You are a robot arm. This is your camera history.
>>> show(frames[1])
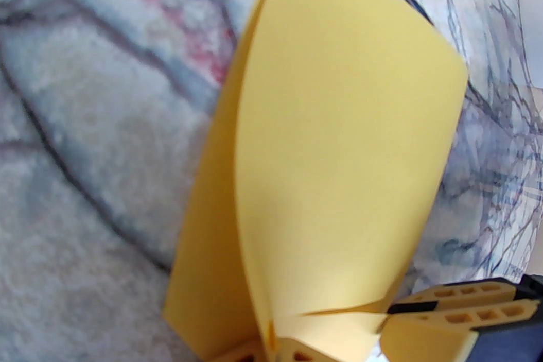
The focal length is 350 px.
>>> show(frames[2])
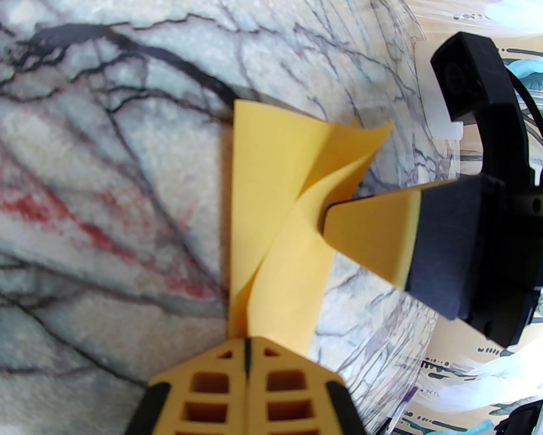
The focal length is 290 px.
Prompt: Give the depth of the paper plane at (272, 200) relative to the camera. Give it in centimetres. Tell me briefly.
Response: The paper plane at (272, 200) sits 9.2 centimeters from the camera.

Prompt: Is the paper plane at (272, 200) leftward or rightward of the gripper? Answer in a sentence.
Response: To reach the paper plane at (272, 200), the hand has to go right.

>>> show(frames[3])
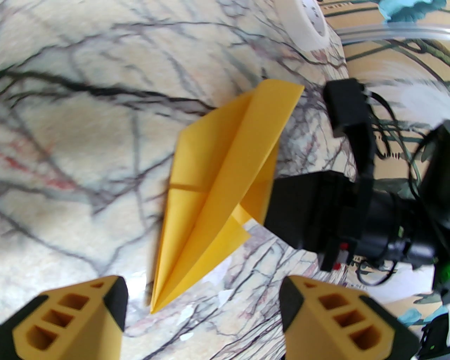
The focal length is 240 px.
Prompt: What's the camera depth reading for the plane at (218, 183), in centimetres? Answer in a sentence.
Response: The distance between the lens and the plane at (218, 183) is 17.1 centimeters.

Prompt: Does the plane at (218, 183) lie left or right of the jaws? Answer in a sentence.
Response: In this image, the plane at (218, 183) sits on the gripper's right.

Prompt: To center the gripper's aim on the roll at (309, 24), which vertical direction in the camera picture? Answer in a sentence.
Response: To be aimed dead at the roll at (309, 24), I should move in my camera view up.

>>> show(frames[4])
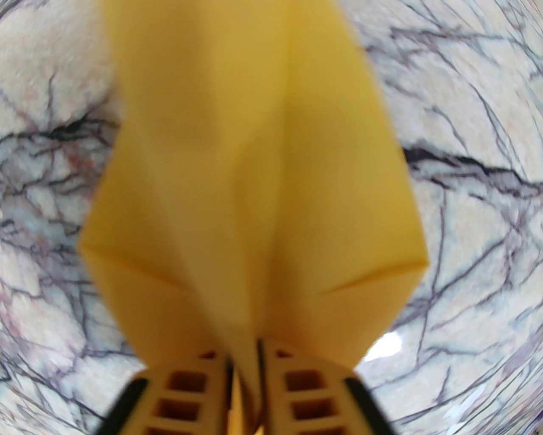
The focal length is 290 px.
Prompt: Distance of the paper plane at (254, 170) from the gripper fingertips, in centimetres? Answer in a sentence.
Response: The Euclidean distance from the gripper fingertips to the paper plane at (254, 170) is 5.8 centimeters.

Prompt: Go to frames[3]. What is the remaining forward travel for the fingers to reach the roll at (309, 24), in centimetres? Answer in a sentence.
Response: The fingertips would come level with the roll at (309, 24) after a forward move of 23.3 centimeters.

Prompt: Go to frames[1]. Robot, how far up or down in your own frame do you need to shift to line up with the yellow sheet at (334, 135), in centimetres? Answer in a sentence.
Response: Viewed through the wrist-mounted camera, the yellow sheet at (334, 135) is displaced vertically from the gripper's boresight by 5.3 centimeters up.

